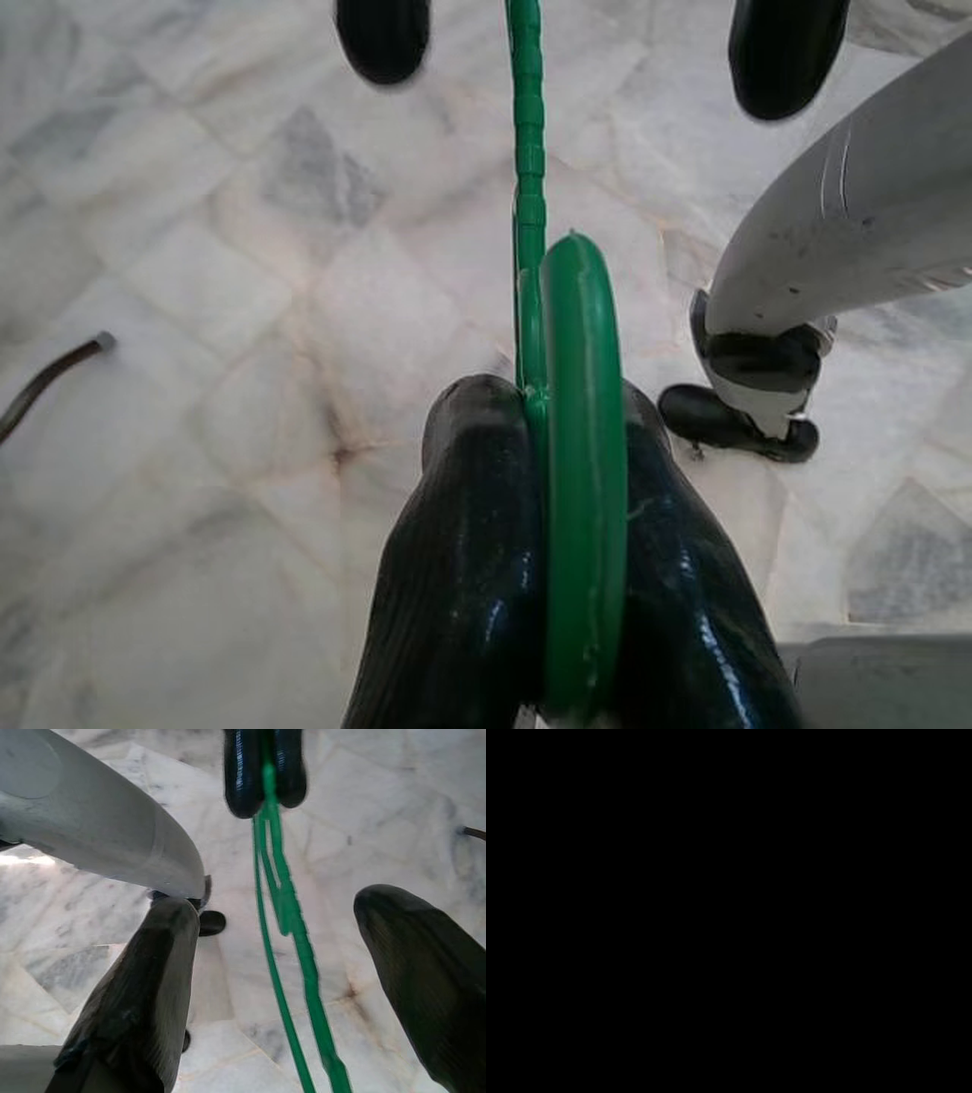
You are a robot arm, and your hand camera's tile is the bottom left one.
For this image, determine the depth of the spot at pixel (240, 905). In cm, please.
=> 86.3 cm, roughly.
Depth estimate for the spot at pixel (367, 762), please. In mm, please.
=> The camera is 1037 mm from the spot at pixel (367, 762).
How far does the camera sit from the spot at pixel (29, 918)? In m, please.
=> I'd estimate 0.838 m.
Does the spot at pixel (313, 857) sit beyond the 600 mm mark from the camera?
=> yep
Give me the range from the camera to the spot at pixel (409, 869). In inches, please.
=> 36.3 in.
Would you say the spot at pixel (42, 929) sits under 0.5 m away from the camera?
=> nope
